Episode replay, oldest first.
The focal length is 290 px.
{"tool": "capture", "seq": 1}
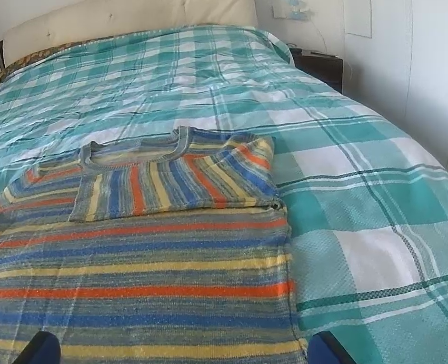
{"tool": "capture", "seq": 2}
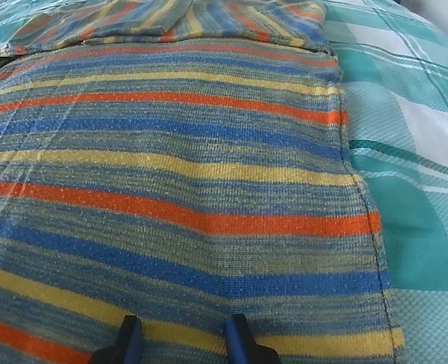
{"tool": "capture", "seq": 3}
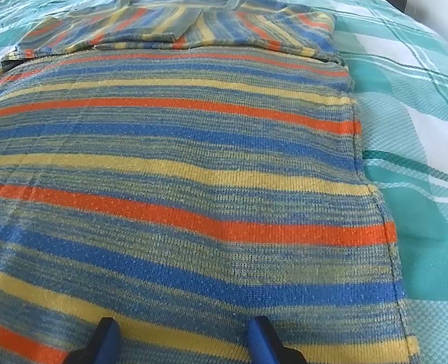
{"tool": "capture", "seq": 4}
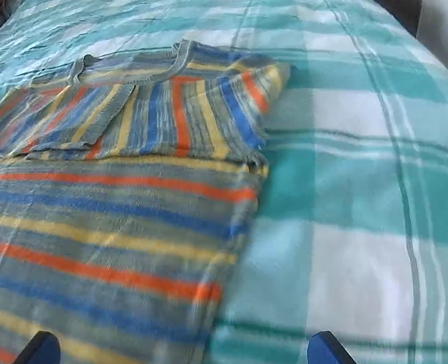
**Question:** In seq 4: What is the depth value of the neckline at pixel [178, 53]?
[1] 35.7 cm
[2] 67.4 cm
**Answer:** [1] 35.7 cm

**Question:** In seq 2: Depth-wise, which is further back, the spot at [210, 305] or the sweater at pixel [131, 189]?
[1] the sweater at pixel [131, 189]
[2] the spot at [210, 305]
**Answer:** [1] the sweater at pixel [131, 189]

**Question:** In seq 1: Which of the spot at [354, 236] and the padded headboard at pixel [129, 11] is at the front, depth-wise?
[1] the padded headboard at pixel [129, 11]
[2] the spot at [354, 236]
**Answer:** [2] the spot at [354, 236]

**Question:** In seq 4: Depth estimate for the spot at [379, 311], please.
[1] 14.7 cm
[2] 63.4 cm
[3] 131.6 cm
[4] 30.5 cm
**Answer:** [1] 14.7 cm

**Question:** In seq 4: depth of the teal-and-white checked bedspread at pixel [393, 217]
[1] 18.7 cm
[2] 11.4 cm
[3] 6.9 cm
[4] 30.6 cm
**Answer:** [1] 18.7 cm

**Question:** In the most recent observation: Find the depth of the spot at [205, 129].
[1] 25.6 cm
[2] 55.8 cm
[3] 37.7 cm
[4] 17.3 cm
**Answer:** [1] 25.6 cm

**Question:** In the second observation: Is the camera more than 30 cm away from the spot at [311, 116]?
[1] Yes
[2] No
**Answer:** [2] No

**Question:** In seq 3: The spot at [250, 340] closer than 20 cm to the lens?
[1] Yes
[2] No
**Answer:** [1] Yes

